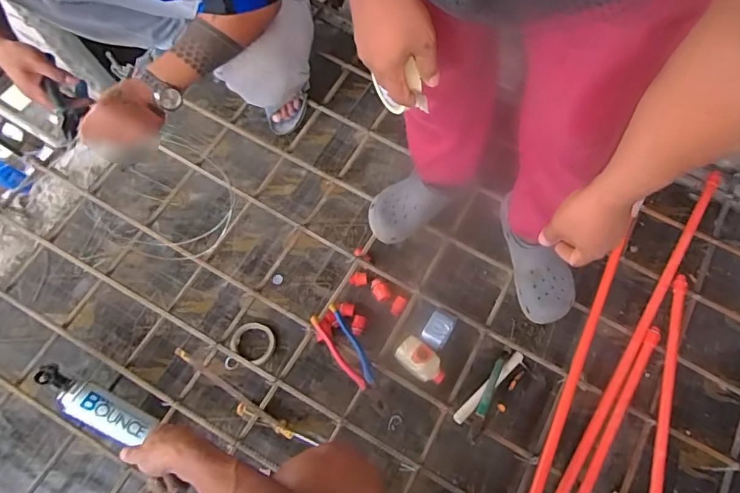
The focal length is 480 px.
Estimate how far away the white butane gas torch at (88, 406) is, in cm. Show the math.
Endpoints: (34, 375), (148, 435)
Actual size ≈ 24.8 cm
Size in pixels = √((148 - 34)² + (435 - 375)²) = 129 px
Depth = focal length × actual size / size in pixels = 480 × 24.8 / 129 = 92.3 cm
